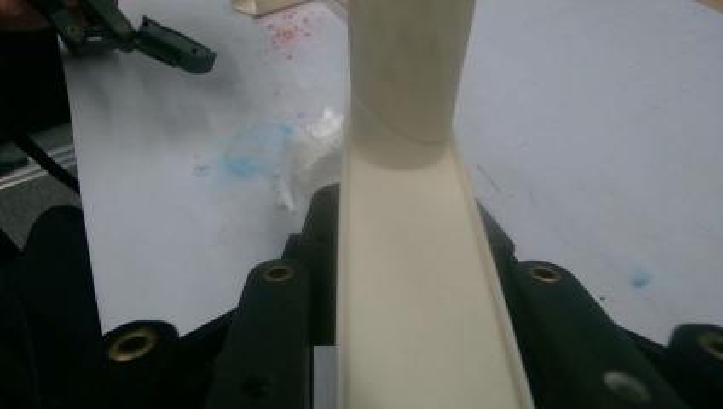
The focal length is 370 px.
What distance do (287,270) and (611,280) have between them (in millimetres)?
167

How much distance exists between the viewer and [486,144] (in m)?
0.226

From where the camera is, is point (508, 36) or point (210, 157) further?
point (508, 36)

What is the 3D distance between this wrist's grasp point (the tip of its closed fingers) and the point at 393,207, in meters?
0.027

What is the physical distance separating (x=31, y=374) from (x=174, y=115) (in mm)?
165

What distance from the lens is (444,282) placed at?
0.240 feet

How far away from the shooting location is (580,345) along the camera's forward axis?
2.17 inches

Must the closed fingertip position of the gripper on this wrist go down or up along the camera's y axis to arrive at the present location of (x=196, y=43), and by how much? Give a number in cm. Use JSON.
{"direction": "up", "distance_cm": 10.1}

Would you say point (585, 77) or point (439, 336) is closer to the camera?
point (439, 336)

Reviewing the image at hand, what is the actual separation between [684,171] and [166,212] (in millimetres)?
294

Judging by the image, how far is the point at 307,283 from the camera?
0.070 metres

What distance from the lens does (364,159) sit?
0.312 feet

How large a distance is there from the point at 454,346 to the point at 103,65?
33.4 cm

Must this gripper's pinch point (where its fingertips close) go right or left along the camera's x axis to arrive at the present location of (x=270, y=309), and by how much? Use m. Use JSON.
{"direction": "left", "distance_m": 0.024}

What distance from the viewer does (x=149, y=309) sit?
17.1 centimetres

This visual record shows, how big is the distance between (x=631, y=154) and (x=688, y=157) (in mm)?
32

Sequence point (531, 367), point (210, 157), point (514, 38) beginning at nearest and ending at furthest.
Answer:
point (531, 367) → point (210, 157) → point (514, 38)

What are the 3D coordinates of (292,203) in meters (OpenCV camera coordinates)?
(-0.037, 0.000, 0.203)

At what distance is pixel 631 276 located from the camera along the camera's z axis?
17.4 centimetres

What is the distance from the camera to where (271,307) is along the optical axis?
6.4cm

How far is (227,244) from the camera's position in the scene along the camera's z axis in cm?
18.9

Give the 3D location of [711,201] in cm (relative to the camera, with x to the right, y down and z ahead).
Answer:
(18.9, -0.1, 19.9)

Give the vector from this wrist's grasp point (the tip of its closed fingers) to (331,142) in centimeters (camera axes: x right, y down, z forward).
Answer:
(-2.7, -4.4, 11.3)

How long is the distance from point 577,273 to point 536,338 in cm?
13.8

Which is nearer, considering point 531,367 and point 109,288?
point 531,367

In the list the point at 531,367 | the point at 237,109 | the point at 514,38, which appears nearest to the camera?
the point at 531,367

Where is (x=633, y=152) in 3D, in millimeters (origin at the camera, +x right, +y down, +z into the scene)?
(164, -31, 221)
